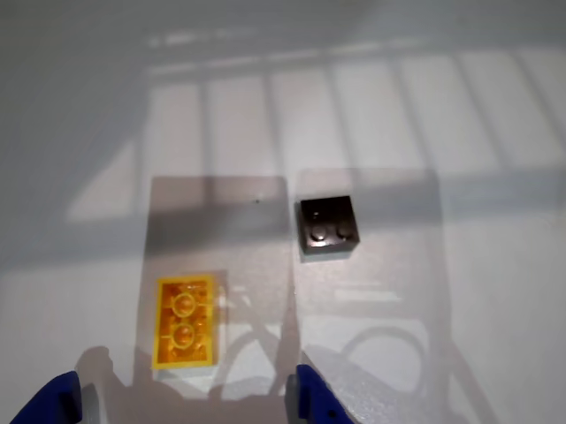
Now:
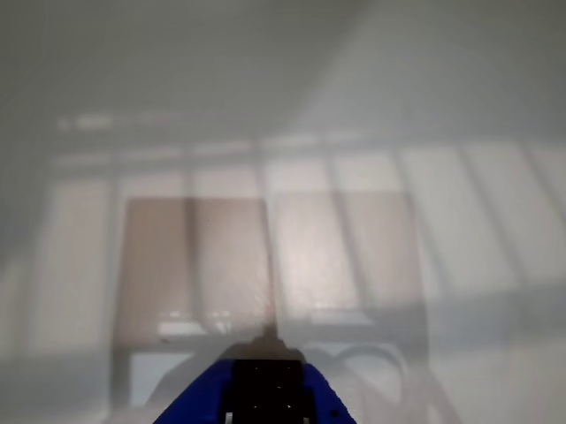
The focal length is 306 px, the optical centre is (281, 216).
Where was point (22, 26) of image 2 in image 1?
out of view
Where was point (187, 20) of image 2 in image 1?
out of view
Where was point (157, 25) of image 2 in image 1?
out of view
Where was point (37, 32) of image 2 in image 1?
out of view
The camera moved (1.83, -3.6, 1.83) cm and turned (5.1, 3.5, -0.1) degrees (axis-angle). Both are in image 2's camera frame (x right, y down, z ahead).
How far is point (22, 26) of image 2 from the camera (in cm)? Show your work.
In image 1: out of view, so can't triangulate
Estimated depth ≈ 17.0 cm
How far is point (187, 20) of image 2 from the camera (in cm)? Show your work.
In image 1: out of view, so can't triangulate
Estimated depth ≈ 17.0 cm
